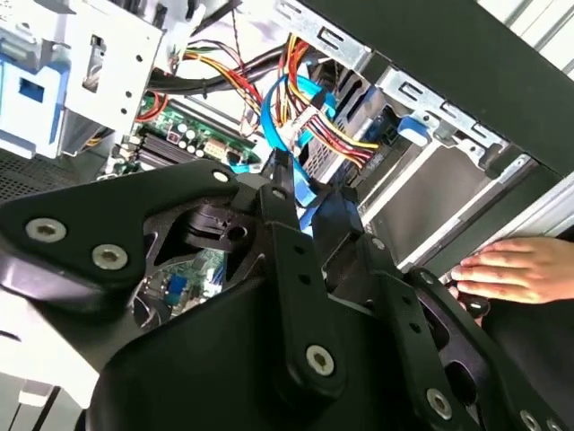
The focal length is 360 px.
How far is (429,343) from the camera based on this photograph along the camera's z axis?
8.3 cm

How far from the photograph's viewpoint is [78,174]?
348 mm

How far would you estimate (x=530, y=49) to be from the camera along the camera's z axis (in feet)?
0.511

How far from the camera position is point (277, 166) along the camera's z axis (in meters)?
0.140

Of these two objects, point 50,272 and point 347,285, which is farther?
point 347,285

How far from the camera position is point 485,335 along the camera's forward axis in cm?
10.1

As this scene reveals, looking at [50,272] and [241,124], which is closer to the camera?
[50,272]

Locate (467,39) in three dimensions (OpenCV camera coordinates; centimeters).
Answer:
(8.0, -7.6, 15.4)

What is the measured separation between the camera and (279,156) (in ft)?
0.481

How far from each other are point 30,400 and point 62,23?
464mm

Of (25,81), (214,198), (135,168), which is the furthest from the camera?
(135,168)

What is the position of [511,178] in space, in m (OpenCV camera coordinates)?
(0.130, -0.020, 0.202)

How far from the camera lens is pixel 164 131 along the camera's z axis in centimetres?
35.2

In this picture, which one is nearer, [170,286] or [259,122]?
[259,122]

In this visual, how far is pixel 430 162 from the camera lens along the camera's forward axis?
303 mm

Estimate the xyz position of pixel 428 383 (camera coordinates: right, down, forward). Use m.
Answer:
(0.029, 0.034, 0.071)

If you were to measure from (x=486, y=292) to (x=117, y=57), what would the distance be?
0.470m

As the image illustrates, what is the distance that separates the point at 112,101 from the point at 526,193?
0.234 meters

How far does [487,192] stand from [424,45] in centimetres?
10.1

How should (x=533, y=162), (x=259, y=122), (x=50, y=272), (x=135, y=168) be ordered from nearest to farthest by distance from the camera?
(x=50, y=272), (x=533, y=162), (x=259, y=122), (x=135, y=168)

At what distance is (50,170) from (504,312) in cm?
67.1

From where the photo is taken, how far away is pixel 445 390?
2.84 inches

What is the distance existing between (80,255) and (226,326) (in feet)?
0.099
